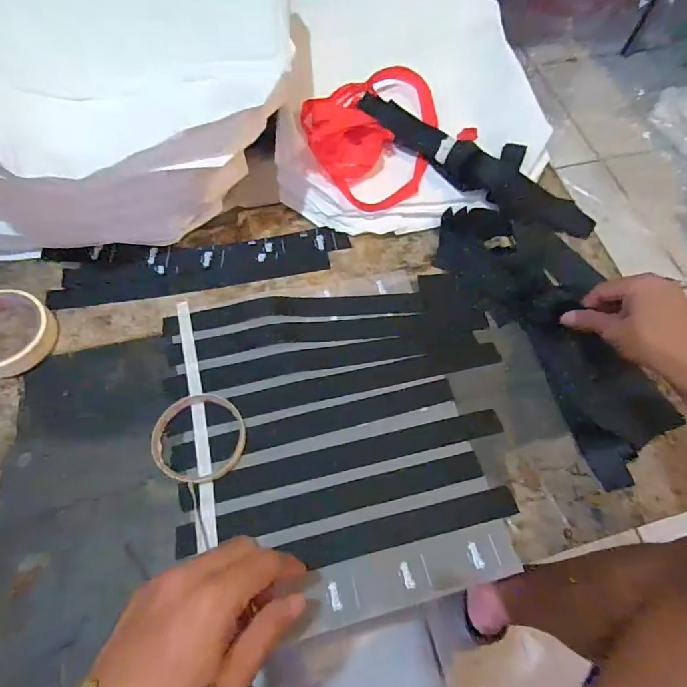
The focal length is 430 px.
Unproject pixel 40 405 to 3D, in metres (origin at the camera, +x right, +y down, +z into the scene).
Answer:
(-0.285, 0.058, 0.408)

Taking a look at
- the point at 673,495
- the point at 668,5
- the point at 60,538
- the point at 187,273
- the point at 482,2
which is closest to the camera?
the point at 60,538

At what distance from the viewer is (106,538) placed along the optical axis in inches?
14.14

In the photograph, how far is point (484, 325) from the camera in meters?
0.488

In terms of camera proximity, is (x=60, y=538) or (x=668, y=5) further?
(x=668, y=5)

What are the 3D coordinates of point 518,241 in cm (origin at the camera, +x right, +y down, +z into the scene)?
(20.8, -12.1, 51.6)

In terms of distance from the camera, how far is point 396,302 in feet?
1.631

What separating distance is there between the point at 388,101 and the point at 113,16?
0.332m

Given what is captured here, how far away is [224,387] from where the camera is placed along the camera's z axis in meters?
0.440

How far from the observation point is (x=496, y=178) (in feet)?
1.754

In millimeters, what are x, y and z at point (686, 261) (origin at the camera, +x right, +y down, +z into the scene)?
(752, -181, 954)

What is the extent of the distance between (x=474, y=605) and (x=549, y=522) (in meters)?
0.350

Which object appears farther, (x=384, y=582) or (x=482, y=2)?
(x=482, y=2)

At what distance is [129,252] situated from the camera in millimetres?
501

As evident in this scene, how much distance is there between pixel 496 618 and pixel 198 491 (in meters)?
0.509

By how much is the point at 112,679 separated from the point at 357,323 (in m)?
0.347

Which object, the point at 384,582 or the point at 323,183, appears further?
the point at 323,183

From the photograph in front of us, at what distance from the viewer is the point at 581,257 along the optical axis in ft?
1.672

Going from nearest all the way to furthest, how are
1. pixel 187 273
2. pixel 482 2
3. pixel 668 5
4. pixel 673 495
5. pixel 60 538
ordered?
pixel 60 538, pixel 673 495, pixel 187 273, pixel 482 2, pixel 668 5

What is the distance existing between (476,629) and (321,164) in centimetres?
68.3

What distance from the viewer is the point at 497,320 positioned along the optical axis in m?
0.486

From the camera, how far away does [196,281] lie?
49.8 cm
